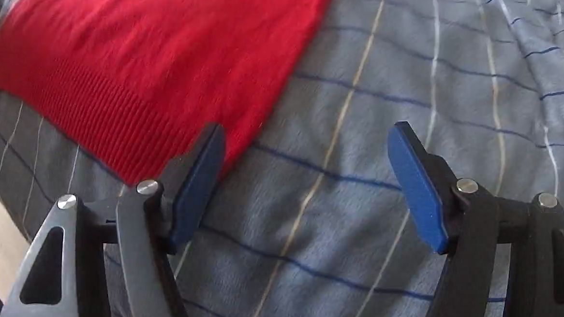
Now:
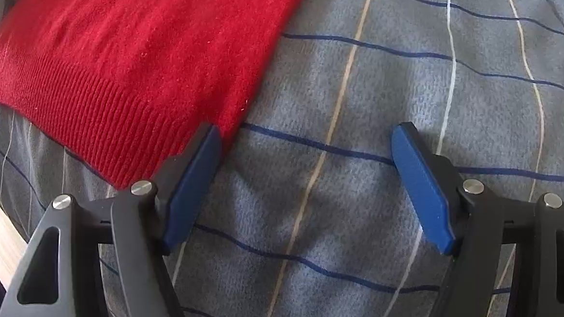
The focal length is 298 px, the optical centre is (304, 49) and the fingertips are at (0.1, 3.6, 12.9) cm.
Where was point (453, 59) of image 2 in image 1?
[433, 107]
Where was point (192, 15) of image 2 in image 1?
[214, 44]
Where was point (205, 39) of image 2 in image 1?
[226, 67]
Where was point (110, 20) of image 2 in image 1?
[135, 35]
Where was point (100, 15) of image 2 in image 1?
[125, 28]
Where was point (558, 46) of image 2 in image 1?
[527, 101]
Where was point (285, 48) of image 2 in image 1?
[293, 86]
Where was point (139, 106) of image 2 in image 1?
[162, 119]
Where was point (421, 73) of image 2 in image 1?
[404, 117]
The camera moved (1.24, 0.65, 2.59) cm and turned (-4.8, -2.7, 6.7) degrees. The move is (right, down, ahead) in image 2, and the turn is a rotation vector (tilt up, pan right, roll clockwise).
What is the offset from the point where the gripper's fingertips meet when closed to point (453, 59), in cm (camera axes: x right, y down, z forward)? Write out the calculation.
Same point in image 1: (433, 107)
Lens distortion: too large to triangulate
Depth: about 13.2 cm
Right of the camera: about 7.2 cm
Down from the camera: about 0.5 cm
From the fingertips = (right, down, depth) - fingertips = (7.2, 0.5, 13.2) - (0.1, 3.6, 12.9) = (7.1, -3.1, 0.3) cm
Would closing now pinch that exact spot? no
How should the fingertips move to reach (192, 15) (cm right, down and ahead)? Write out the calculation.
Same point in image 1: (214, 44)
Lens distortion: too large to triangulate
Depth: about 14.9 cm
Right of the camera: about -6.0 cm
Down from the camera: about -1.8 cm
From the fingertips = (right, down, depth) - fingertips = (-6.0, -1.8, 14.9) - (0.1, 3.6, 12.9) = (-6.1, -5.4, 2.0) cm
Would closing now pinch that exact spot? no
